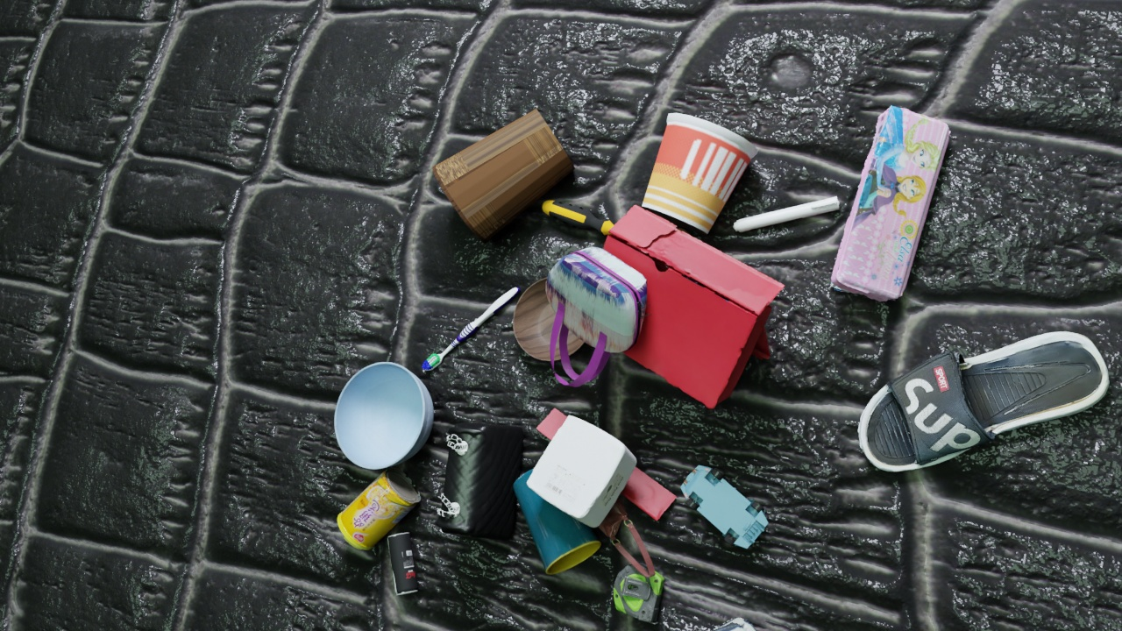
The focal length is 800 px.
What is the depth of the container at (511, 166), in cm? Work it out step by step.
Edges: (453, 207), (555, 136)
True span across the view ≈ 17.7 cm
Span in pixels = √((555 − 453)² + (207 − 136)²) = 124 px
Depth = focal length × true span / span in pixels = 800 × 17.7 / 124 = 114.2 cm
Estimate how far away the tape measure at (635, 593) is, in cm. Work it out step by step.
Edges: (613, 587), (660, 600)
True span across the view ≈ 6.0 cm
Span in pixels = √((660 − 613)² + (600 − 587)²) = 49 px
Depth = focal length × true span / span in pixels = 800 × 6.0 / 49 = 98.0 cm
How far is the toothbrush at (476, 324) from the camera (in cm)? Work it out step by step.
Edges: (422, 370), (515, 287)
True span across the view ≈ 18.2 cm
Span in pixels = √((515 − 422)² + (370 − 287)²) = 125 px
Depth = focal length × true span / span in pixels = 800 × 18.2 / 125 = 116.5 cm
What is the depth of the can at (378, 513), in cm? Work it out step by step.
Edges: (346, 540), (410, 478)
True span across the view ≈ 12.6 cm
Span in pixels = √((410 − 346)² + (540 − 478)²) = 89 px
Depth = focal length × true span / span in pixels = 800 × 12.6 / 89 = 113.3 cm
